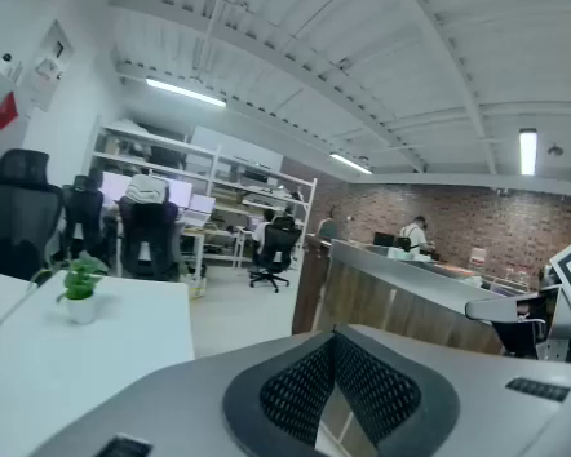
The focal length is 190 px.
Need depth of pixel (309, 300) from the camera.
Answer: 99.8 centimetres
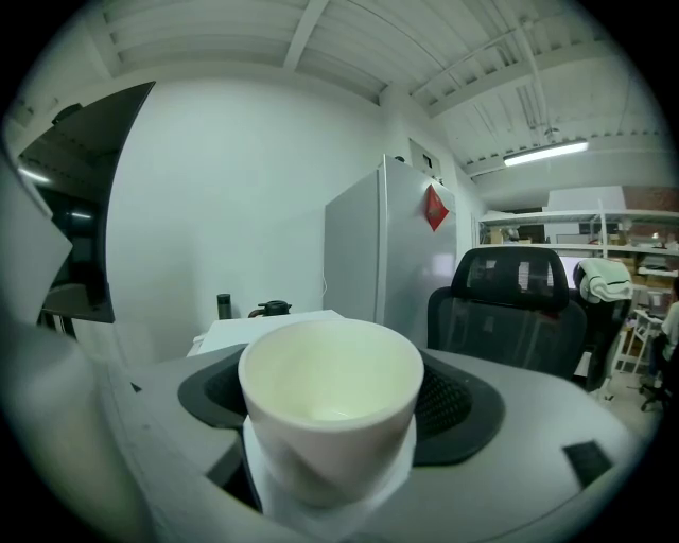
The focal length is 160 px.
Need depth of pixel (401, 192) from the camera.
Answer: 49.4 centimetres
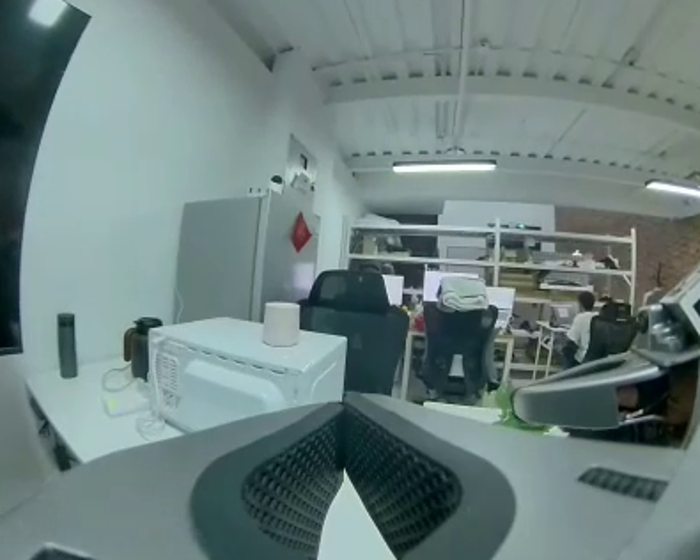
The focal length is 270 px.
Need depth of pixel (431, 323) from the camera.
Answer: 186.9 centimetres
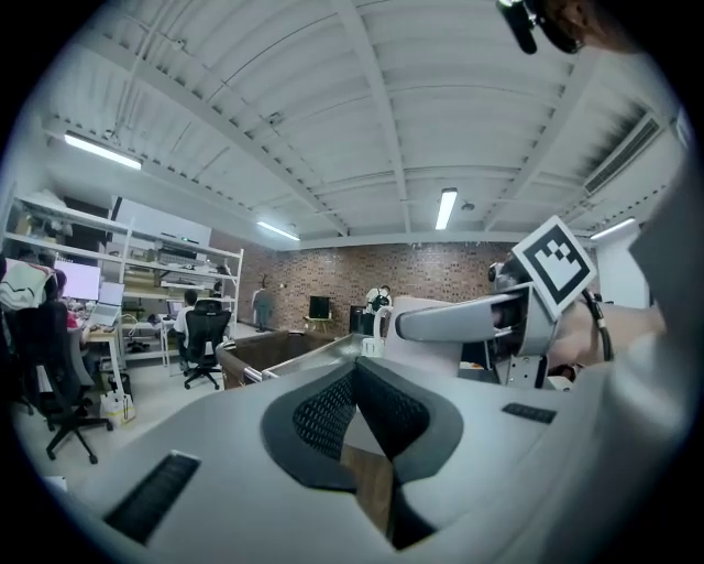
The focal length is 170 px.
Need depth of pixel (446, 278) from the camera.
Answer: 312.8 centimetres
